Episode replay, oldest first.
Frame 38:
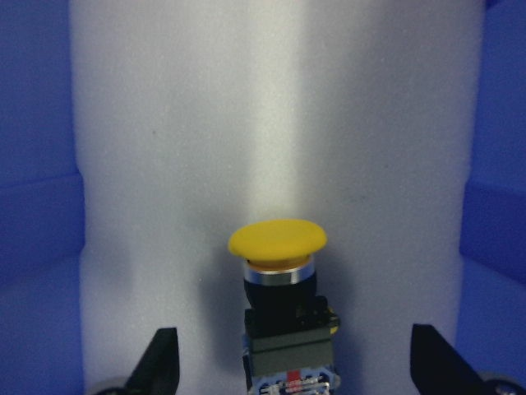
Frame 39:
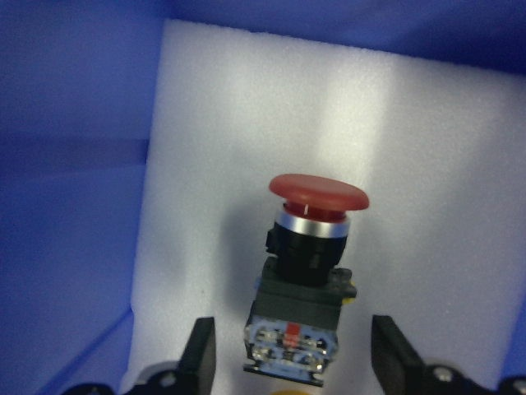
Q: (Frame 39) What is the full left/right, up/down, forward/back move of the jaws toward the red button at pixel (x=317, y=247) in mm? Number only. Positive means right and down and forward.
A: [7, -42, -18]
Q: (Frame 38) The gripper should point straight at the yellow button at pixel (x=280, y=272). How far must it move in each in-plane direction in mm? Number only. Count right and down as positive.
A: [-6, -32]
